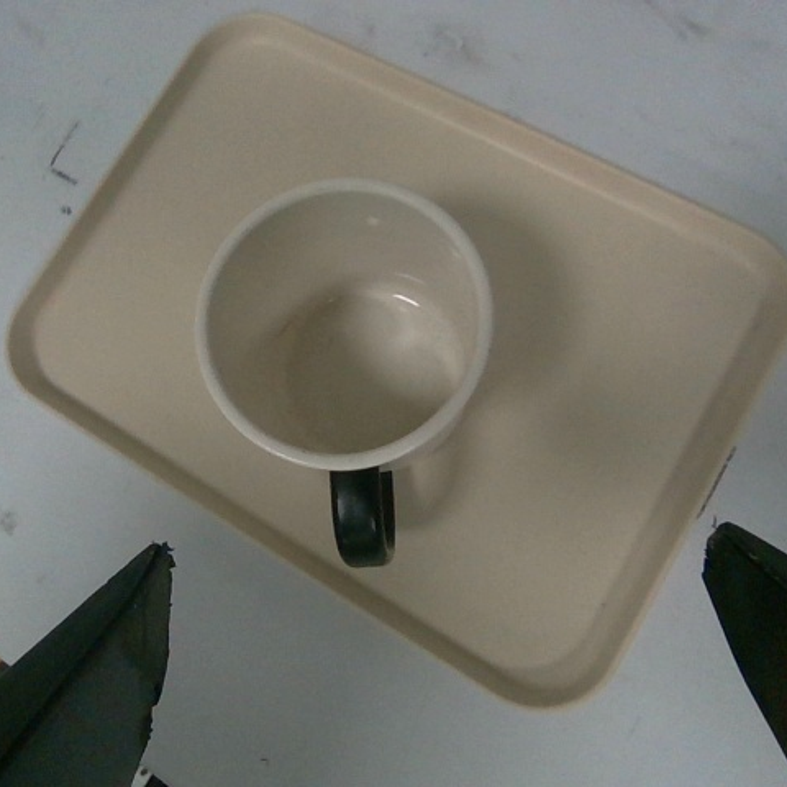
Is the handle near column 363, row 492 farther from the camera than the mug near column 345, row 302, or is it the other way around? the mug
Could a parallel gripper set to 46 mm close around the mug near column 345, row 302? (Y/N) N
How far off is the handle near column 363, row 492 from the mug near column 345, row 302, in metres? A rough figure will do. 0.12 m
